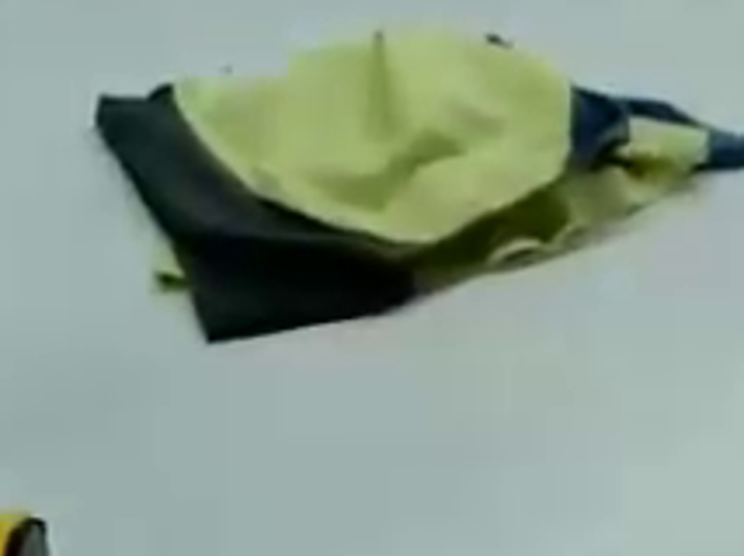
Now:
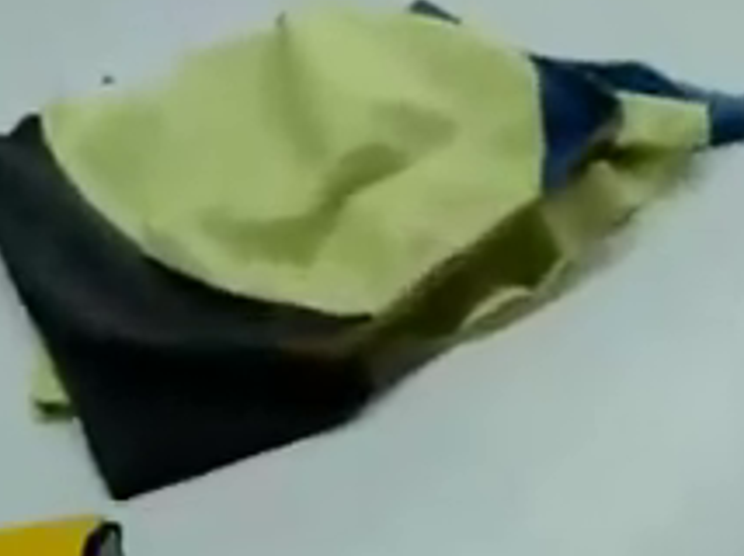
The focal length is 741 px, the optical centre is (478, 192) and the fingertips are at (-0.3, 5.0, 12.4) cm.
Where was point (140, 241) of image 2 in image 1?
[250, 182]
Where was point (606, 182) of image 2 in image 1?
[618, 181]
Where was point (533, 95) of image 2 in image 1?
[567, 111]
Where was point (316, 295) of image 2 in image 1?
[383, 228]
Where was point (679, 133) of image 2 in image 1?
[682, 152]
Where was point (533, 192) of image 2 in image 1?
[554, 177]
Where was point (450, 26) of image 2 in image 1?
[512, 55]
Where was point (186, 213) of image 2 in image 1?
[288, 165]
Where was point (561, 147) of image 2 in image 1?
[580, 148]
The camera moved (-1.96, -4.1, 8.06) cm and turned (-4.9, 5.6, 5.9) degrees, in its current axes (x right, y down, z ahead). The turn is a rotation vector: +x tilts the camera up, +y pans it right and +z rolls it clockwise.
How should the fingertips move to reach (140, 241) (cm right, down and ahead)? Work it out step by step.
Same point in image 1: (250, 182)
Lens distortion: noticeable, but triangulation still works here
Corrected for the turn = (250, 182) rotated by (4.9, -5.6, -5.9) degrees = (164, 145)
Parallax in y = 145 - 241 = -96 px
Pixels from centre = 145 - 192 = -47 px
Depth = (focal length * move down - pixels from centre * move ahead) / parallax = (741 * (-4.1) - (-47) * 8.06) / (-96) = (-3038.1 - (-378.82)) / (-96) = -2659.28 / (-96) = 27.7 cm
Right of the camera ~ -13.6 cm
Down from the camera ~ 2.0 cm
From the fingertips = (right, down, depth) - fingertips = (-13.6, 2.0, 27.7) - (-0.3, 5.0, 12.4) = (-13.3, -3.0, 15.3) cm
Between the fingers? no
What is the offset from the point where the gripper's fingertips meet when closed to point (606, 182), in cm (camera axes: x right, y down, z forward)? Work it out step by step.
Same point in image 1: (618, 181)
Lens distortion: small
Corrected for the turn = (618, 181) rotated by (4.9, -5.6, -5.9) degrees = (540, 107)
Parallax in y = 107 - 182 = -75 px
Pixels from centre = 107 - 192 = -85 px
Depth = (focal length * move down - pixels from centre * move ahead) / parallax = (741 * (-4.1) - (-85) * 8.06) / (-75) = (-3038.1 - (-685.1)) / (-75) = -2353 / (-75) = 31.4 cm
Right of the camera = (x - centre x) * depth / focal length = (606 - 478) * 31.4 / 741 = 5.4 cm
Down from the camera = (y - centre y) * depth / focal length = (182 - 192) * 31.4 / 741 = -0.4 cm
From the fingertips = (right, down, depth) - fingertips = (5.4, -0.4, 31.4) - (-0.3, 5.0, 12.4) = (5.7, -5.4, 19.0) cm
Between the fingers? no
